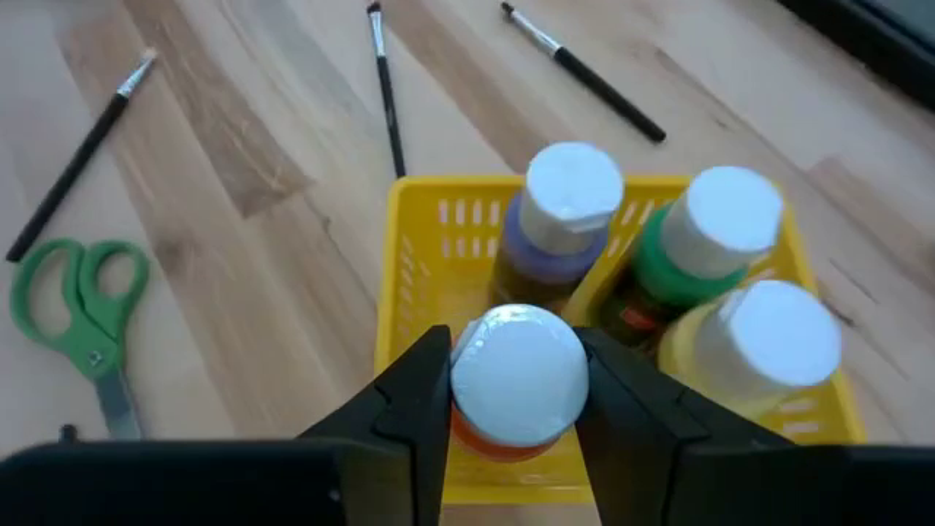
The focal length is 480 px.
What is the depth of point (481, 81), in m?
0.279
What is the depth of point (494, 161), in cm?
25.6
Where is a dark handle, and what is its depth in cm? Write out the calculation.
Position in the image: (566, 59)
Edges: (556, 51), (662, 140)
Size in the image = √((662 − 556)² + (140 − 51)²) = 138 px
Actual size ≈ 8.3 cm
Depth = focal length × actual size ÷ size in the image = 480 × 8.3 ÷ 138 = 28.9 cm
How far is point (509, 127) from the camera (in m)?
0.265
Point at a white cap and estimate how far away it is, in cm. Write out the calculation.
Position in the image: (517, 358)
Edges: (520, 304), (520, 446)
Size in the image = 446 − 304 = 142 px
Actual size ≈ 2.6 cm
Depth = focal length × actual size ÷ size in the image = 480 × 2.6 ÷ 142 = 8.8 cm
